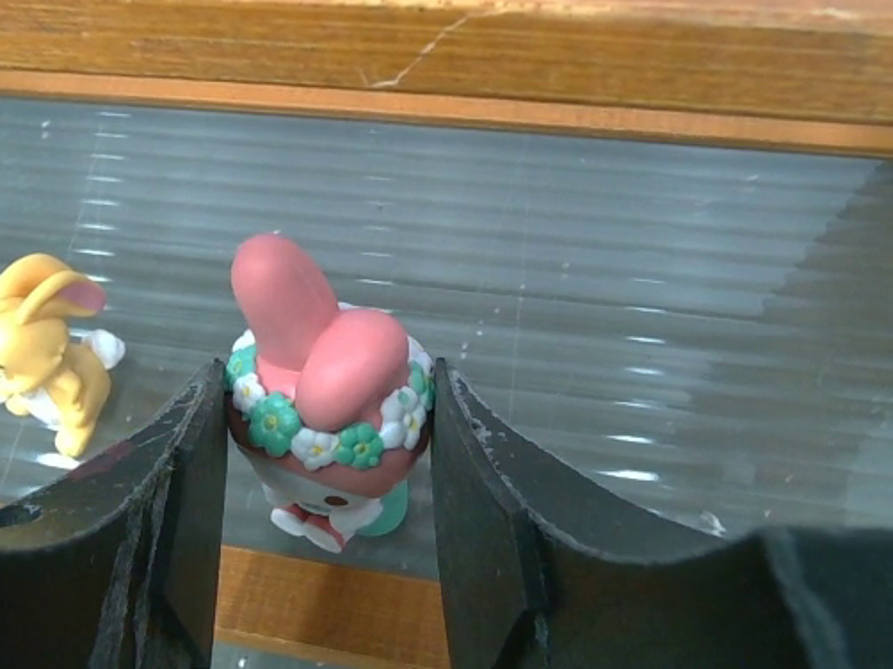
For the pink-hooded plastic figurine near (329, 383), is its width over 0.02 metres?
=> yes
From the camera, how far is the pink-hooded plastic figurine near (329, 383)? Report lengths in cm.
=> 11.8
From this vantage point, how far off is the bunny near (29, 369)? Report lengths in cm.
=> 16.4
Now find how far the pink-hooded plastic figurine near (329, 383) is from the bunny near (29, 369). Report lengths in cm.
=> 8.7
